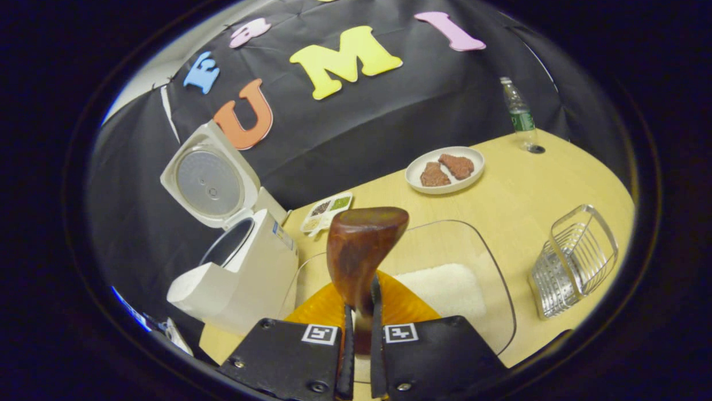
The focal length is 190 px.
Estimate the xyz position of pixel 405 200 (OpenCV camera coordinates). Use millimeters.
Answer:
(110, -1, 401)

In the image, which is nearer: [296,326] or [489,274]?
[296,326]

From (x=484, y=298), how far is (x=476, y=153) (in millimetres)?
368

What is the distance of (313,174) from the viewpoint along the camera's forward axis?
2.275ft

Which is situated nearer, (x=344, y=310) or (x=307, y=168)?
(x=344, y=310)

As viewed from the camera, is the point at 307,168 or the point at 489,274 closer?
the point at 489,274

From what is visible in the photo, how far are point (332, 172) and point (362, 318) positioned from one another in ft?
2.082

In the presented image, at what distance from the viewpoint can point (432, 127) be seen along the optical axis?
544mm

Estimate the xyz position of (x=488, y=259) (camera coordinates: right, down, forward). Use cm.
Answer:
(17.4, 8.9, 18.2)

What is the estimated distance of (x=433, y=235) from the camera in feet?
0.906

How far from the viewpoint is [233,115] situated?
578 mm

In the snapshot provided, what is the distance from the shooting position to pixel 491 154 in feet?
1.188

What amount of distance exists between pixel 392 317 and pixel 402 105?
63.1cm

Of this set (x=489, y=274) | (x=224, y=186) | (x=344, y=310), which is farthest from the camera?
(x=224, y=186)

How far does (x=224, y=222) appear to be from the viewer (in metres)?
0.345

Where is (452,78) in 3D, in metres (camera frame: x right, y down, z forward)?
(0.327, -0.477, 0.428)

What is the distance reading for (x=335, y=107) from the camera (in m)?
0.554

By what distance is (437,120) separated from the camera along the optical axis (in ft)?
1.736

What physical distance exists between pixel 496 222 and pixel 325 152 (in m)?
0.586

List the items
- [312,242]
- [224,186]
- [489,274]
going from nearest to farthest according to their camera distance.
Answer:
1. [489,274]
2. [224,186]
3. [312,242]

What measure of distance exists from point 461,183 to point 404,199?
0.457ft

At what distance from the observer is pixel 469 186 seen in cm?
31.7

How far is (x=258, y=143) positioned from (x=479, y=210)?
2.524 feet
